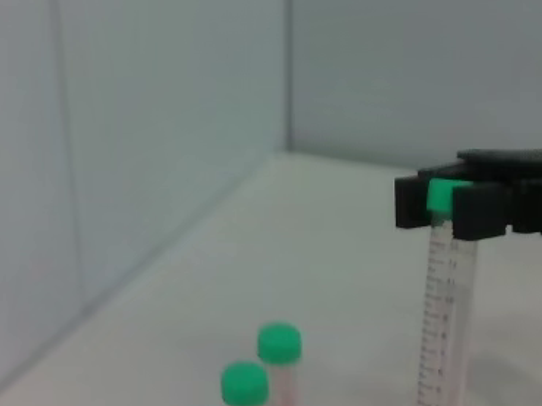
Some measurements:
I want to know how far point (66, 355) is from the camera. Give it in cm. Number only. 61.2
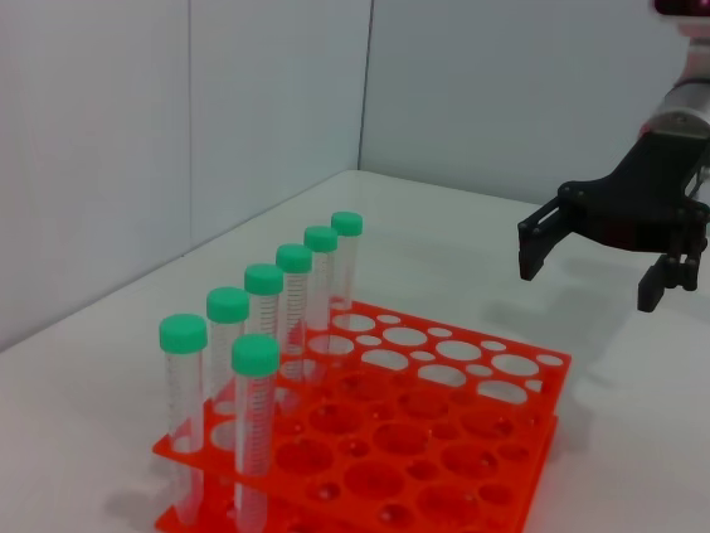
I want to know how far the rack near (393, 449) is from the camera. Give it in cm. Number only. 38.7
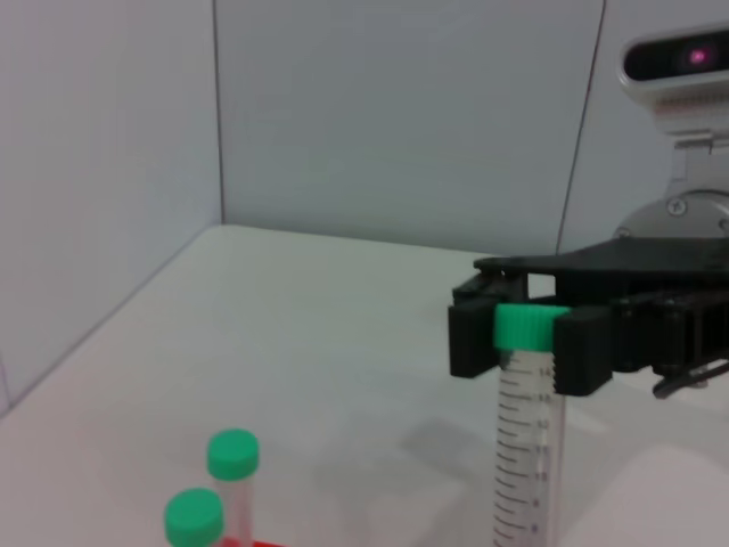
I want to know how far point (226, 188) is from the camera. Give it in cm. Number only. 77.9
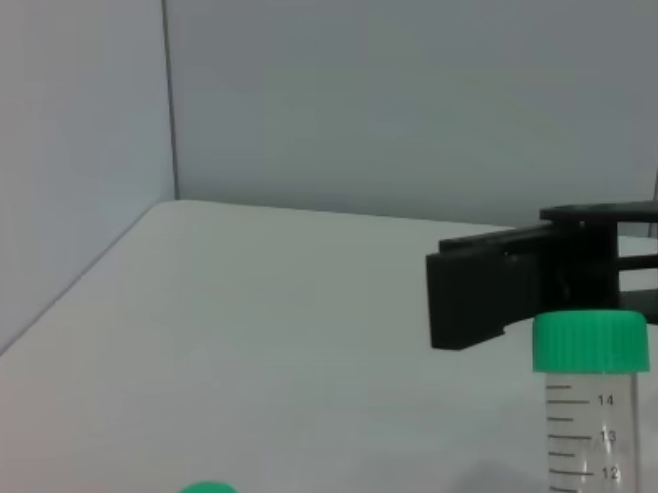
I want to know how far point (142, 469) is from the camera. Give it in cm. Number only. 48.3
